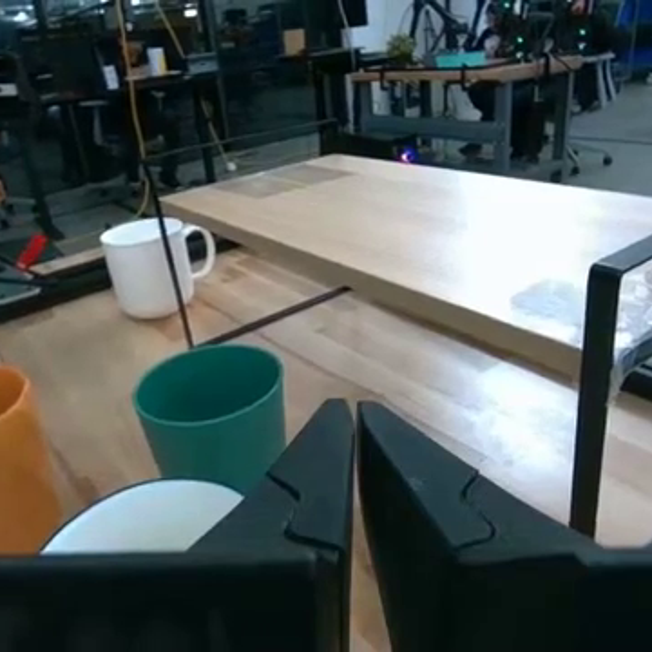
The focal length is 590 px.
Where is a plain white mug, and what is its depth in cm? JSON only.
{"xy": [129, 241], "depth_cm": 59.9}
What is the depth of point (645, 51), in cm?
479.0
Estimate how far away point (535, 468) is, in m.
0.369
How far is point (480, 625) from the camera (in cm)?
5.6
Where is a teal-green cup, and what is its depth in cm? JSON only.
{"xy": [210, 395], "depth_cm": 34.7}
